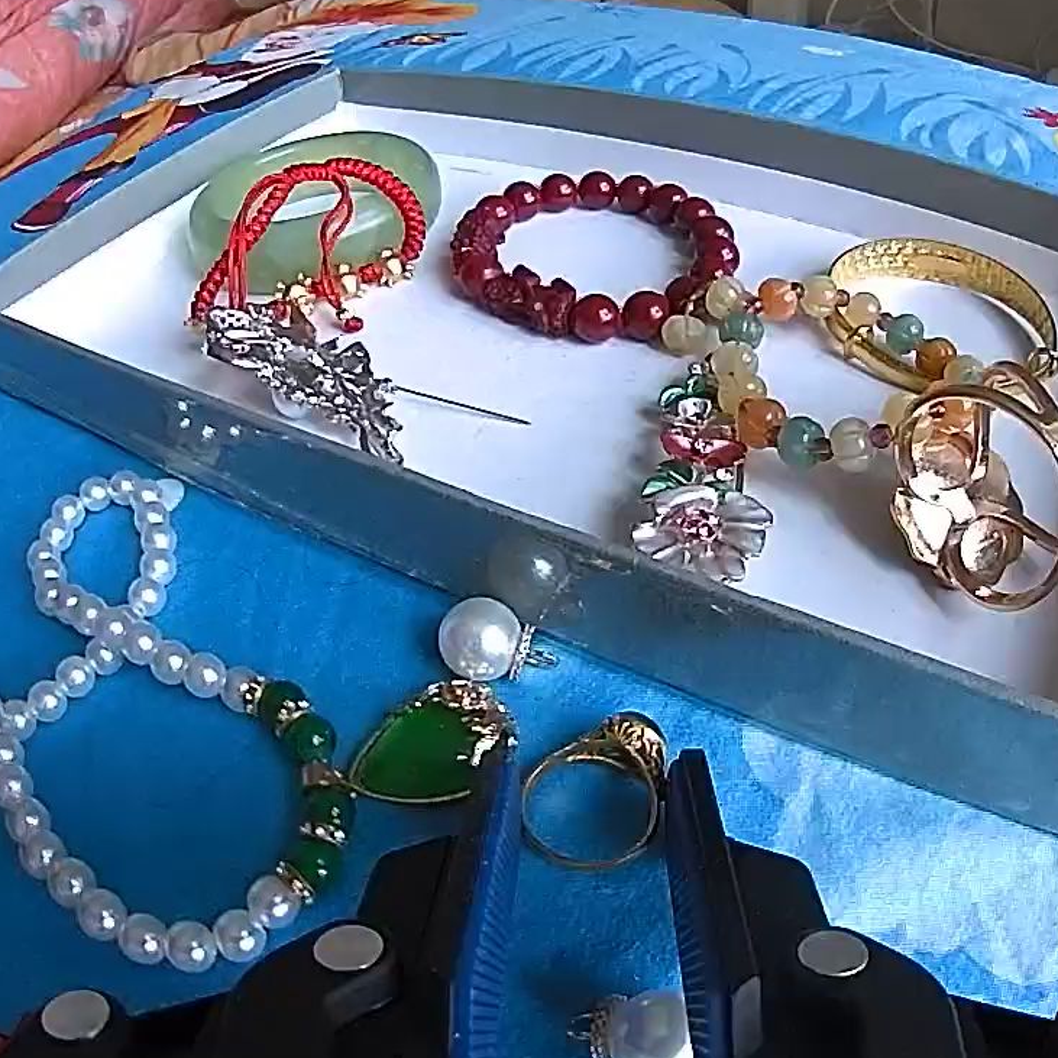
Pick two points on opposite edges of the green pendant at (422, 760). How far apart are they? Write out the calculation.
Actual size ≈ 2.4 cm
Edges: (382, 800), (491, 692)
Apparent size = √((491 - 382)² + (800 - 692)²) = 153 px
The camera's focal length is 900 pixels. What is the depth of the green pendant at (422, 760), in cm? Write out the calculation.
Distance = focal length · actual size / apparent size = 900 · 2.4 / 153 = 14.1 cm
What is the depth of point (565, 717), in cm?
14.2
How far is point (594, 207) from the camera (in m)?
0.250
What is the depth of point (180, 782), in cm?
13.4
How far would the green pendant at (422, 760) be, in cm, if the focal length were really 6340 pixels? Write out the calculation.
Distance = focal length · actual size / apparent size = 6340 · 2.4 / 153 = 99.5 cm
